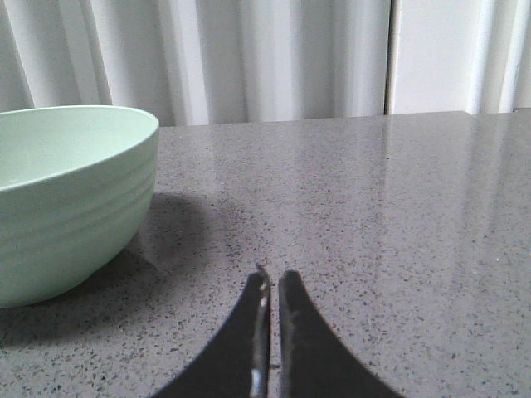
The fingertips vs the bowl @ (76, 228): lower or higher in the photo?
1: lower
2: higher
1
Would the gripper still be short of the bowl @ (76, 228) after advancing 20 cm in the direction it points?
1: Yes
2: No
2
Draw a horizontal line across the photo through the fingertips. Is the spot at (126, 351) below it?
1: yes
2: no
1
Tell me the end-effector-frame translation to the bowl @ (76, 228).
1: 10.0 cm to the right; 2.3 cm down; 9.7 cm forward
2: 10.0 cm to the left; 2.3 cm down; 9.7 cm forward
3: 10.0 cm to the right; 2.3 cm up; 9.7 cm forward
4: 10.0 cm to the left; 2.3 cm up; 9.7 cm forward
2
